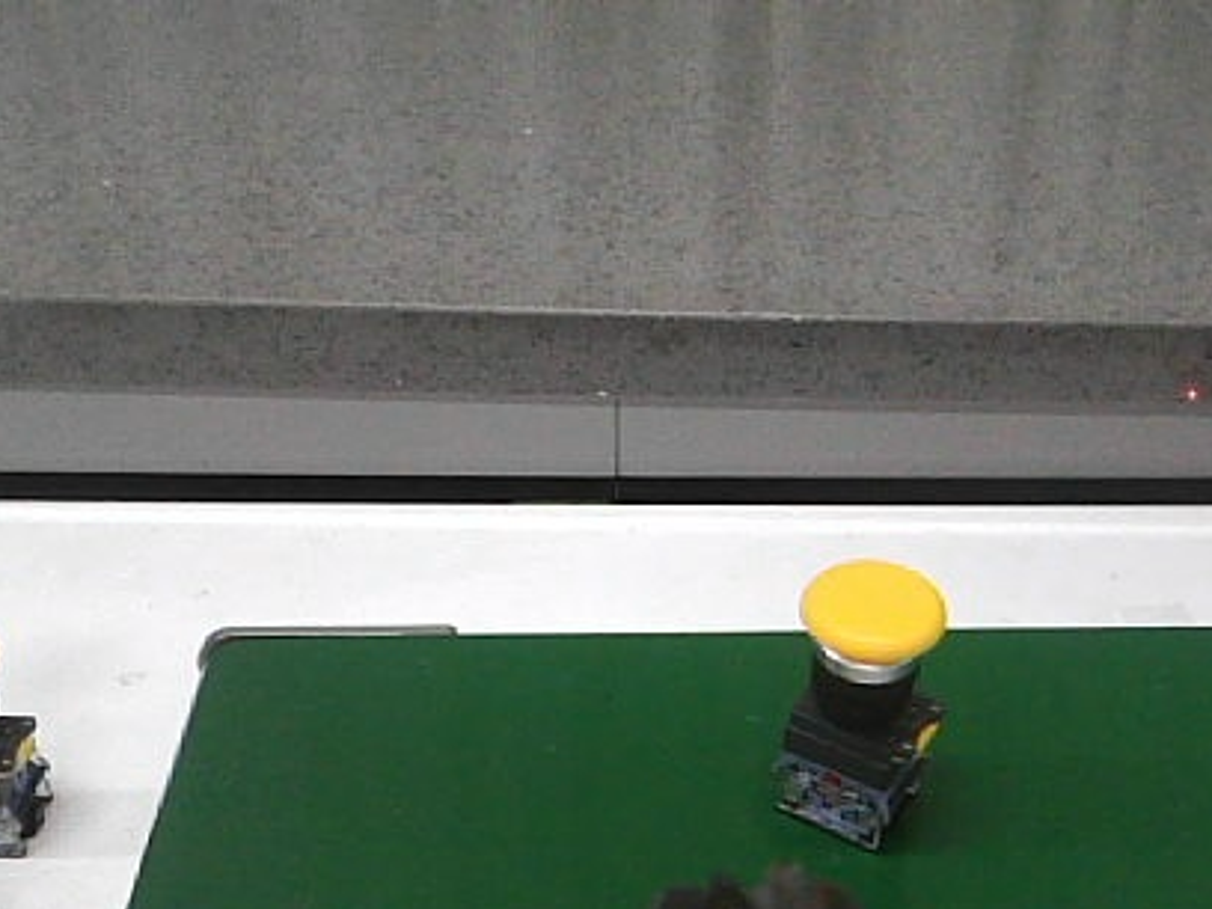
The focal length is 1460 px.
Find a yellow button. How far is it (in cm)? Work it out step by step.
Position in the image: (874, 610)
Edge pixels: (803, 613), (943, 613)
Apparent span = 943 - 803 = 140 px
True span ≈ 3.6 cm
Depth = focal length · true span / apparent span = 1460 · 3.6 / 140 = 37.5 cm
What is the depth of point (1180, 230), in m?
0.677
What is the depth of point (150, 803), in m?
0.502
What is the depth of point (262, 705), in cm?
44.3
